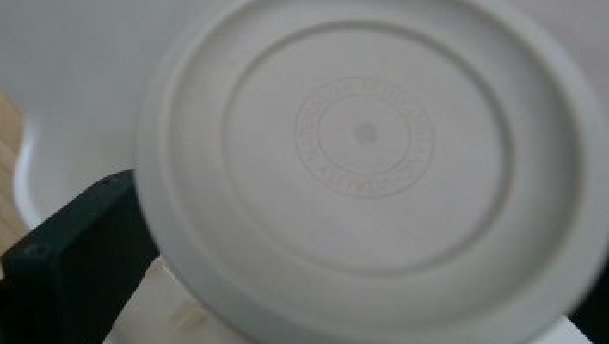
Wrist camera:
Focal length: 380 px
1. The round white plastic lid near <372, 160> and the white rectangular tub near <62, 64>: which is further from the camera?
The white rectangular tub
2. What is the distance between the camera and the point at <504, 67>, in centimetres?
Around 6.9 cm
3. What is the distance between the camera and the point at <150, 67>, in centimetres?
Around 12.3 cm
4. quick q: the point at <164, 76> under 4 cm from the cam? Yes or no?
No
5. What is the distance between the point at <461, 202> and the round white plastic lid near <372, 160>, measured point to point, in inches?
Around 0.6 in
